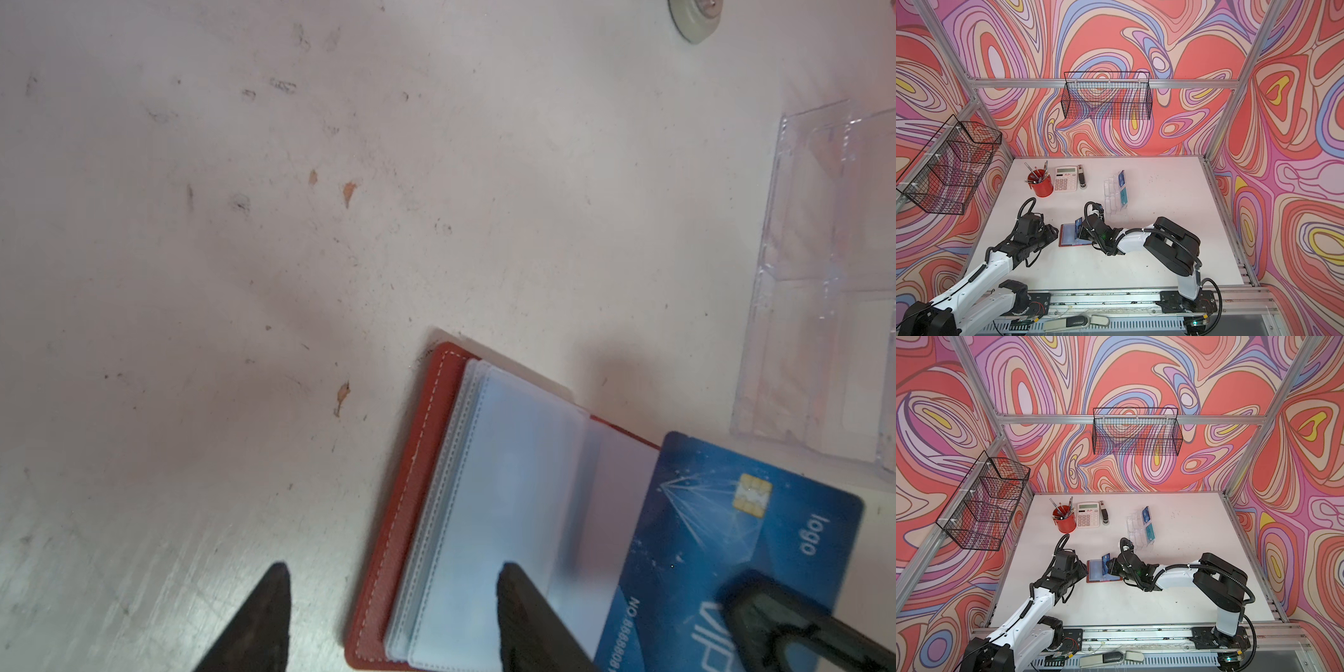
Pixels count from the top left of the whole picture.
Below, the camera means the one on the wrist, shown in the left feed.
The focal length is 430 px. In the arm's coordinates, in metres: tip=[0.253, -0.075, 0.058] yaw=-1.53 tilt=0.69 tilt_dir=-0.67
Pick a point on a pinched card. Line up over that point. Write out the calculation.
Pinched card: pixel (705, 553)
Where the gripper would land: (321, 521)
Offset right in the picture ~ 0.116 m
Offset up in the picture ~ -0.013 m
Picture right, in the arm's axes = (cos(yaw), sin(yaw)) = (cos(-1.53), sin(-1.53)) = (0.041, -0.999)
Picture up, in the arm's axes = (-sin(yaw), cos(yaw)) = (0.999, 0.041)
Move = offset right * picture right + offset up * picture up = 0.116 * (0.041, -0.999) + (-0.013) * (0.999, 0.041) = (-0.008, -0.116) m
New position = tip + move = (0.253, -0.075) + (-0.008, -0.116) = (0.245, -0.191) m
Length of the move = sqrt((-0.008)**2 + (-0.116)**2) = 0.116 m
Already lined up (within 0.02 m)? 0.116 >= 0.02, so no
